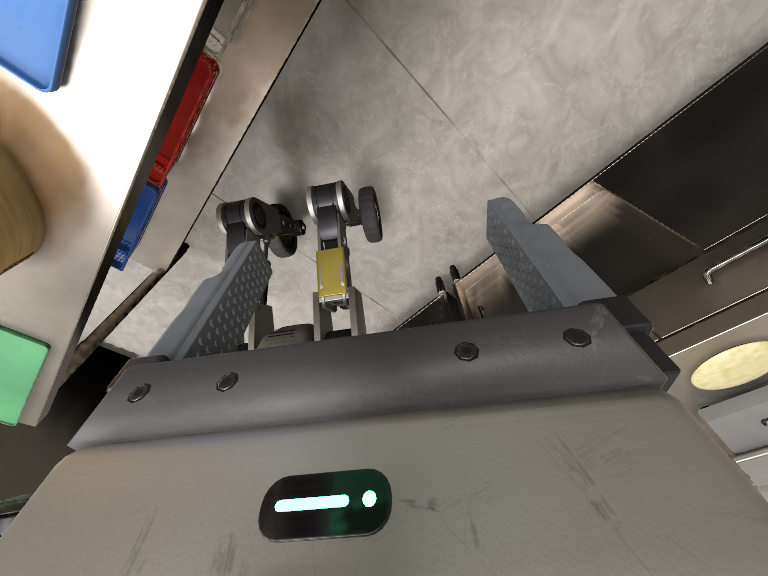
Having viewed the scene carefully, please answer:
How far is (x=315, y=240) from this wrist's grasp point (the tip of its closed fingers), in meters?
1.244

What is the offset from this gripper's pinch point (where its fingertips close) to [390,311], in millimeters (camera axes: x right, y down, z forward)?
(40, 149, 1466)

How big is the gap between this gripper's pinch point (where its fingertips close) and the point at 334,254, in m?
0.573

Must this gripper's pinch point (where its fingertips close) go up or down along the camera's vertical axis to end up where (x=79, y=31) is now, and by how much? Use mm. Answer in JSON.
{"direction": "up", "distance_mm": 224}

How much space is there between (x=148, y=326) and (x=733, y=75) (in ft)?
8.365

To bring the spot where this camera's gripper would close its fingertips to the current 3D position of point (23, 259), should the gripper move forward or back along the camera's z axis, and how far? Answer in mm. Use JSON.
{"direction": "forward", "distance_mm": 273}

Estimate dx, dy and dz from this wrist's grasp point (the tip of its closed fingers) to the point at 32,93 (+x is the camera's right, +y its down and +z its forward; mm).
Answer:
(-370, -183, 174)

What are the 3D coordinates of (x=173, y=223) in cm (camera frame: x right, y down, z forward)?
(-73.9, -22.6, 106.8)

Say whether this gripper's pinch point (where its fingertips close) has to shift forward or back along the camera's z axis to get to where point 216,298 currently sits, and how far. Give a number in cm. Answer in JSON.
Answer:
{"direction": "back", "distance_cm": 3.5}

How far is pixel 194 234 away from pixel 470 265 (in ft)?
4.078

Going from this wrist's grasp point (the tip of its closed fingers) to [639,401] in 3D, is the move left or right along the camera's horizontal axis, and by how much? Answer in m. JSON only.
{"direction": "right", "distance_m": 0.045}

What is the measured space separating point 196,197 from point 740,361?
146.5 cm

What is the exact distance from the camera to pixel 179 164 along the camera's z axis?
945mm

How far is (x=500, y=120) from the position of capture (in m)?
1.062

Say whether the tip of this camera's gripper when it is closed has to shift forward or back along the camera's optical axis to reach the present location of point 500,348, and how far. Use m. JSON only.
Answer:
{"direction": "back", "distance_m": 0.092}

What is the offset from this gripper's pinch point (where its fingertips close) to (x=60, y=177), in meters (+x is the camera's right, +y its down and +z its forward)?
(-0.398, -0.113, 0.229)

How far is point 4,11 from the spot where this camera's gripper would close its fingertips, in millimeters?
436

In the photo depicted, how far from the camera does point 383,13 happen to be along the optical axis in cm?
88.5

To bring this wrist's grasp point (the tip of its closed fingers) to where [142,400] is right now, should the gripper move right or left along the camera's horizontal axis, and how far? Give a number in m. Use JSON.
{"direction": "left", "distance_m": 0.046}

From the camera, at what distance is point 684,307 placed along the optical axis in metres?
0.651
